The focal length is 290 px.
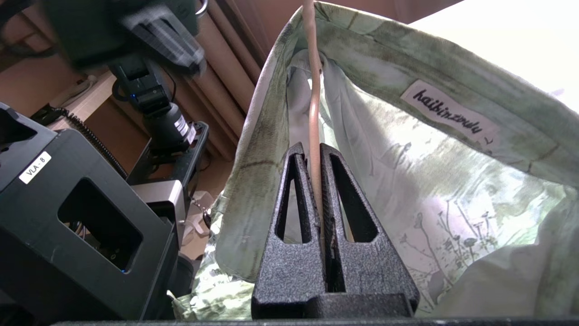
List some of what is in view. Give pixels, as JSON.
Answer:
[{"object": "hanger", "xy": [314, 100]}, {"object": "open collar", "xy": [406, 180]}]

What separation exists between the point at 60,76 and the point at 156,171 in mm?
1297

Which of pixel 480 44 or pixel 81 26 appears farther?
pixel 480 44

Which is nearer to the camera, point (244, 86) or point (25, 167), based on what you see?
point (25, 167)

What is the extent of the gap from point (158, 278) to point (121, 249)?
7.3cm

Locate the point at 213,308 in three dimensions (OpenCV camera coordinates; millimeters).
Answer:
(-99, 181, 365)

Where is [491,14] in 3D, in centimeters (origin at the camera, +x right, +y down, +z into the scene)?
(37.8, -28.3, 54.7)

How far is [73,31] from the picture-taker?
0.199 metres

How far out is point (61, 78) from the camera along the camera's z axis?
1487 mm

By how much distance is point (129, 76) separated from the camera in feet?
1.864

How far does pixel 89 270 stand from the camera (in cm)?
35.1

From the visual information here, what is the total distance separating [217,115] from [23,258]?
1.334 metres

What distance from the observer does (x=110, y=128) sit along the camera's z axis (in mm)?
1672

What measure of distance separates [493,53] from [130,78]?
0.654m

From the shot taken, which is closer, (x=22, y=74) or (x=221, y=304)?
(x=221, y=304)

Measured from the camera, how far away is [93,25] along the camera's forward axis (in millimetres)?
202

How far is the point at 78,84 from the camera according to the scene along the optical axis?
4.657 feet

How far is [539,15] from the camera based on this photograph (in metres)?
0.482
